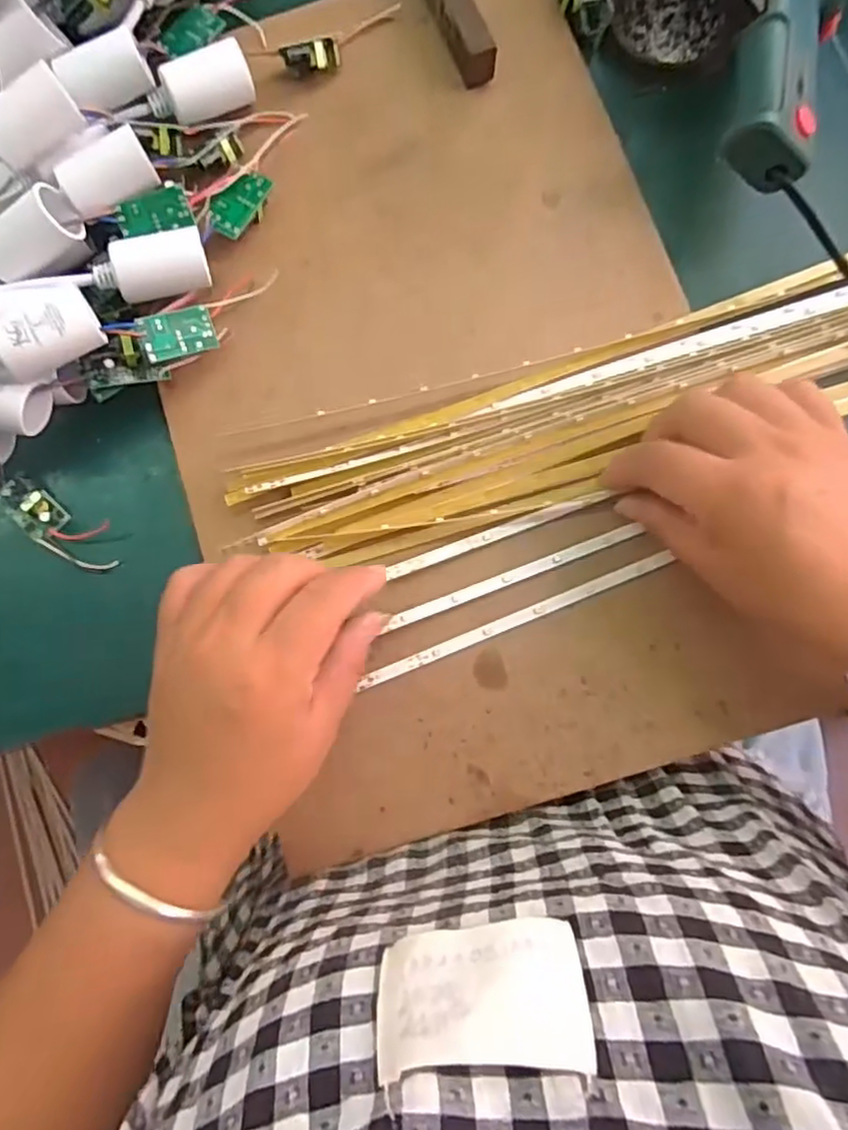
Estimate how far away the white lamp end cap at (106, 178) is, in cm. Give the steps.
Endpoints: (65, 195), (146, 152)
Real size ≈ 4.4 cm
Size in the image = √((146 - 65)² + (195 - 152)²) = 92 px
Focal length ≈ 670 px
Distance = focal length × real size / size in the image = 670 × 4.4 / 92 = 32.0 cm
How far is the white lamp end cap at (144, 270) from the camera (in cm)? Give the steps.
Endpoints: (91, 279), (207, 257)
Real size ≈ 5.6 cm
Size in the image = √((207 - 91)² + (279 - 257)²) = 118 px
Distance = focal length × real size / size in the image = 670 × 5.6 / 118 = 31.8 cm
